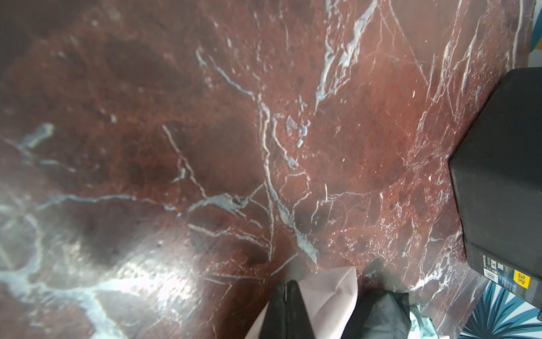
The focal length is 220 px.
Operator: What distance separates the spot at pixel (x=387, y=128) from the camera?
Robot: ~15.9 cm
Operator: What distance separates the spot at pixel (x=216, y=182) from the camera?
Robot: ~10.5 cm
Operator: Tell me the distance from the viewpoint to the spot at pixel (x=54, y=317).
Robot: ~8.9 cm
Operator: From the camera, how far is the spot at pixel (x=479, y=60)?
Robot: ~20.1 cm
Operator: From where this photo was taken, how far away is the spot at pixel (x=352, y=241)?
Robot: ~17.8 cm
